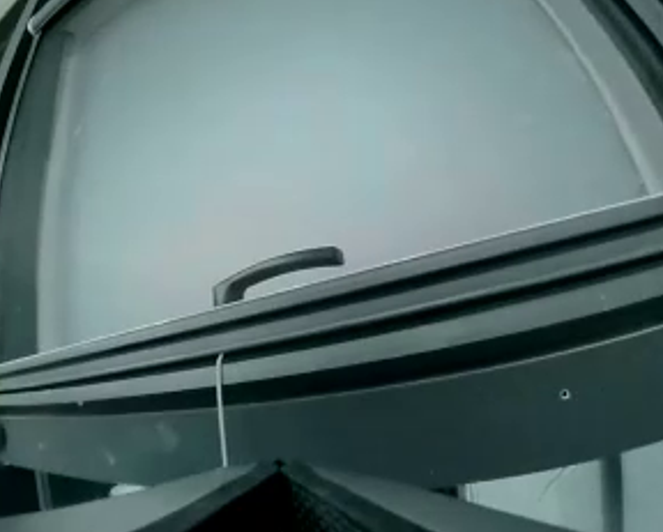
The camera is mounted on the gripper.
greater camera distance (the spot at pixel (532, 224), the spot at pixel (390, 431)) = spot at pixel (532, 224)
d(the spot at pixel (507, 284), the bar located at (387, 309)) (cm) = 7.0
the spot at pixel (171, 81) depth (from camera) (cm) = 43.7
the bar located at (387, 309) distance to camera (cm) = 20.8
